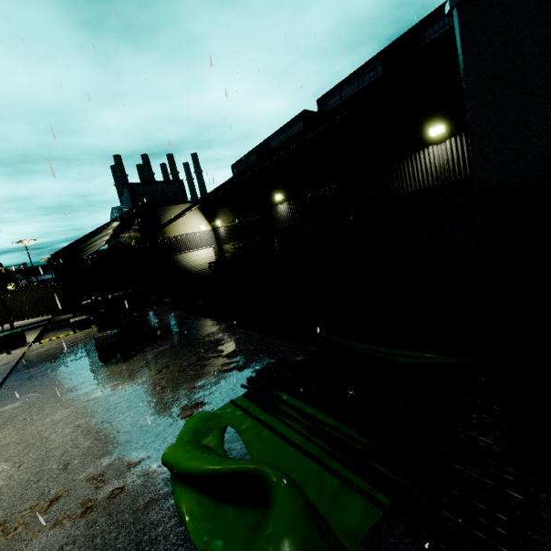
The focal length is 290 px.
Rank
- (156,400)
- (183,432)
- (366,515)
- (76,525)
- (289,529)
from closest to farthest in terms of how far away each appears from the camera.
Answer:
(289,529), (366,515), (76,525), (183,432), (156,400)

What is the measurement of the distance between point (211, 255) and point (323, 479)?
2456 centimetres

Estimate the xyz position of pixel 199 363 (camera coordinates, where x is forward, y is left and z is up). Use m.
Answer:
(9.26, 2.41, -2.78)

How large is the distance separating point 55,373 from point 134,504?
10065 mm

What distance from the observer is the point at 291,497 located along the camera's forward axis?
3.18 m

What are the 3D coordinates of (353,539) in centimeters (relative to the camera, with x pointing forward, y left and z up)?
(306, -82, -279)

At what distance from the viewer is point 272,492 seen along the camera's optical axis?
11.2 ft

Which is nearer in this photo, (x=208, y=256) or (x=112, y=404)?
(x=112, y=404)

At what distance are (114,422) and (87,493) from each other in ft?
7.06

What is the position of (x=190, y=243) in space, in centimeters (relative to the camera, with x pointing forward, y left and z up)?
(2584, 752, 285)

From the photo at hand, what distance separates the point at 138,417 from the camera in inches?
267

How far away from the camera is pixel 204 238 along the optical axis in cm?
2657

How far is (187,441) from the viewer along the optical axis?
4.83 metres

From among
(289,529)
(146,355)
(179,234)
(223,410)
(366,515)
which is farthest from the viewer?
(179,234)

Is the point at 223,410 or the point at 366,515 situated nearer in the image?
the point at 366,515

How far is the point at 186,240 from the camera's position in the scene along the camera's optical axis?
25656mm

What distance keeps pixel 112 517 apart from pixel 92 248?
119ft

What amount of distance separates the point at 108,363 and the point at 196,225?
1667 cm

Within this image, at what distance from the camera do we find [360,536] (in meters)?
3.07

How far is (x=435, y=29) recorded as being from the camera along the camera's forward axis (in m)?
11.9

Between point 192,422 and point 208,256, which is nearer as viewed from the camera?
point 192,422

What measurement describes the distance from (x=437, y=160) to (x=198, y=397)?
1075 centimetres

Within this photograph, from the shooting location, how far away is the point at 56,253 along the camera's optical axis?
67.3 feet
